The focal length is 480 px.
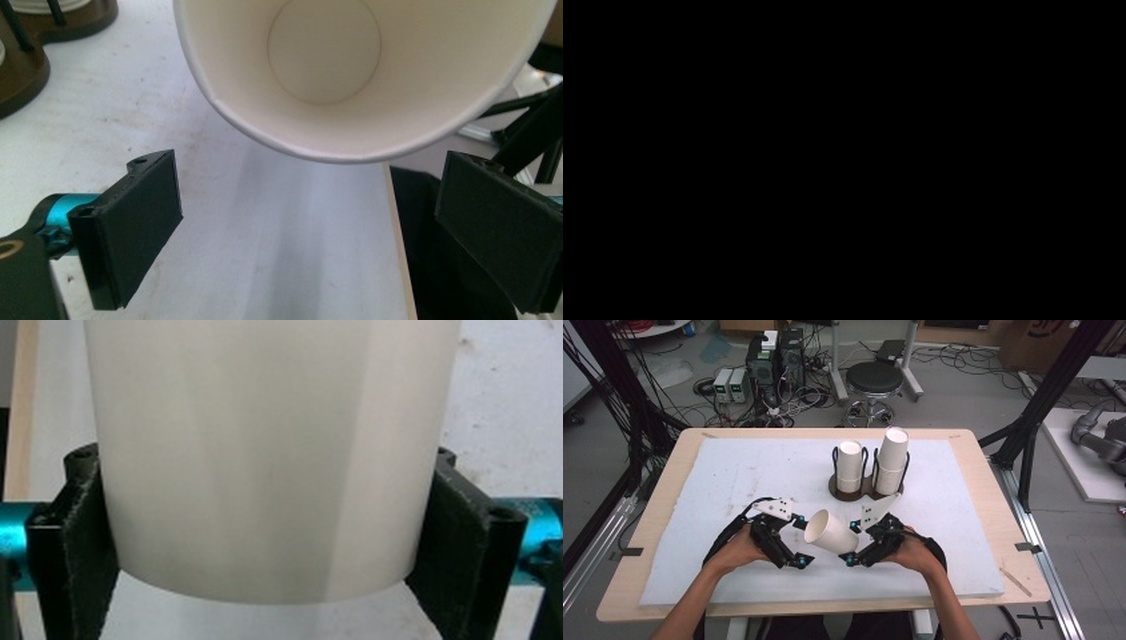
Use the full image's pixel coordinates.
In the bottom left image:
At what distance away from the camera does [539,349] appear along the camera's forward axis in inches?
9.85

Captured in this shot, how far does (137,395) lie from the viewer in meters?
0.069

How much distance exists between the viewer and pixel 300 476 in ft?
0.230

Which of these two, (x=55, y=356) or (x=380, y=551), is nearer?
(x=380, y=551)

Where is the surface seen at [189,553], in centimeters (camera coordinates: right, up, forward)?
(-1.5, -1.2, 7.4)

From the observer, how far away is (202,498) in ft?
0.232

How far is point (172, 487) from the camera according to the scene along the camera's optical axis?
72 millimetres

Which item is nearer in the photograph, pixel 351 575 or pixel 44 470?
pixel 351 575

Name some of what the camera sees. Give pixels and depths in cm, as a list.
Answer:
- cup wall (268, 421): 6.7 cm

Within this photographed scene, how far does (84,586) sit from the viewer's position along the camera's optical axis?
0.249ft

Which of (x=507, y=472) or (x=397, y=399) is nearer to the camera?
(x=397, y=399)

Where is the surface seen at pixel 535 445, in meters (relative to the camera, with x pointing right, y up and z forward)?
(0.107, 0.014, 0.220)

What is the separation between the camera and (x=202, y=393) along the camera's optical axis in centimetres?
6.6

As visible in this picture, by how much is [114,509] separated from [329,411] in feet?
0.133

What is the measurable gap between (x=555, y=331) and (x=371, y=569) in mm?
231

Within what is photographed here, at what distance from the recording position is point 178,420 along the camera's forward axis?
0.068 m

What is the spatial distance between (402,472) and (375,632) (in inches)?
4.30
